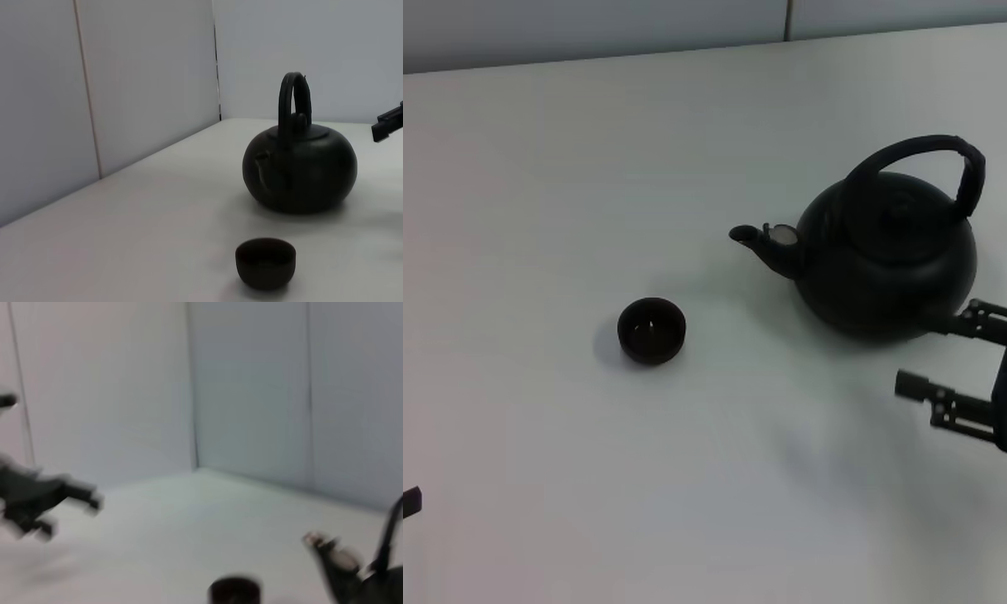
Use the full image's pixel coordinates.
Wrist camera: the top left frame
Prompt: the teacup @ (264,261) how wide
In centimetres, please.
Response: 4.8 cm

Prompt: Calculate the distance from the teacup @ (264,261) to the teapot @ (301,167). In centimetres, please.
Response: Just about 11.9 cm.

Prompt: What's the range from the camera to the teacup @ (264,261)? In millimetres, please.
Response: It's 392 mm away.

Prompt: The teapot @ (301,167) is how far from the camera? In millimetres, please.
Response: I'd estimate 471 mm.

